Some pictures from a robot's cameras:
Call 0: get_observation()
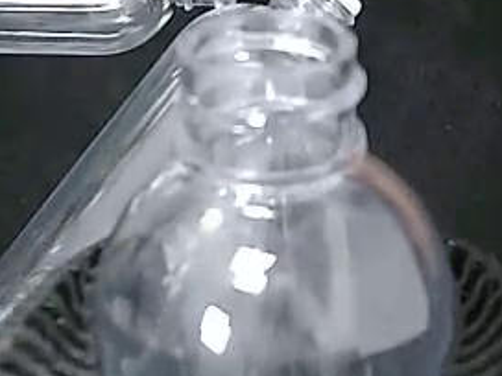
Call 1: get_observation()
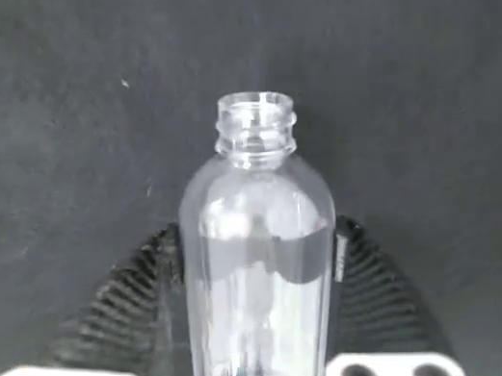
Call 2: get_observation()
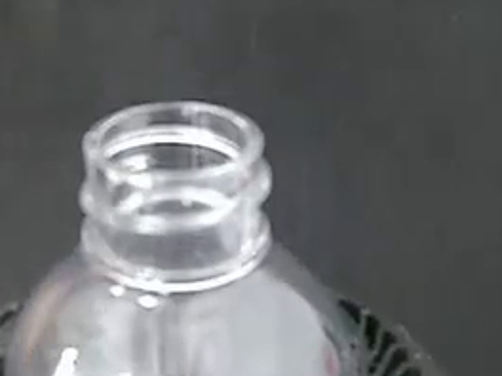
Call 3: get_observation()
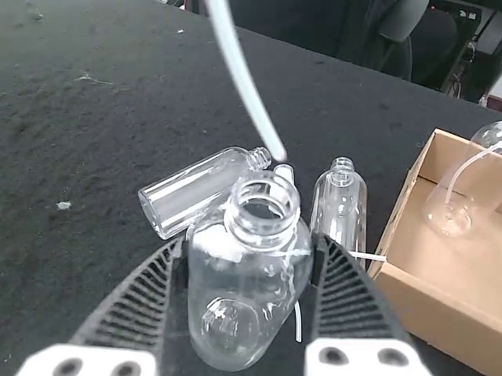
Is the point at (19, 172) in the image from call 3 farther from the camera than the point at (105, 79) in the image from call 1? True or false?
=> True.
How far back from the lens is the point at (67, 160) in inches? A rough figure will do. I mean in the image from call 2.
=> 8 inches.
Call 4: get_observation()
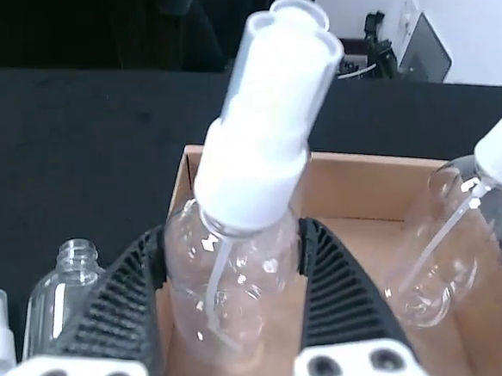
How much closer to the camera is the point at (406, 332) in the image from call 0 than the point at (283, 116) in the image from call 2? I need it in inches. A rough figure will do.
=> 4 inches.
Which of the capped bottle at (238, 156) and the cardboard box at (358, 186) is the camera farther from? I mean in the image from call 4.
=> The cardboard box.
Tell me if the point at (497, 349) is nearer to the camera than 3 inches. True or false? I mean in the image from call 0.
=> False.
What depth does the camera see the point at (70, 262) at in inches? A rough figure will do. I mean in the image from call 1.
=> 6 inches.
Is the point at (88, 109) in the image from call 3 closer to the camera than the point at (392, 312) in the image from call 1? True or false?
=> False.
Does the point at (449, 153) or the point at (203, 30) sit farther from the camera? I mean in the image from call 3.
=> The point at (203, 30).
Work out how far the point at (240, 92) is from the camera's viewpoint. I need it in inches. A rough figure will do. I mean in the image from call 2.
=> 8 inches.
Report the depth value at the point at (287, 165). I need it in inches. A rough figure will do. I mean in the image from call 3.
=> 13 inches.
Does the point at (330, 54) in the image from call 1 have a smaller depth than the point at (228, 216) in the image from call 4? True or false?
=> False.
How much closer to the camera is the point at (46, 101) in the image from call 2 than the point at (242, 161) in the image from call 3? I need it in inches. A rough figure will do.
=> 4 inches.
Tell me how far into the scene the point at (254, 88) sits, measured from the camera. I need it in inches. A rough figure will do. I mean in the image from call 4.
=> 3 inches.
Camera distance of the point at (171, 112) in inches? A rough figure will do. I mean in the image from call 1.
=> 5 inches.
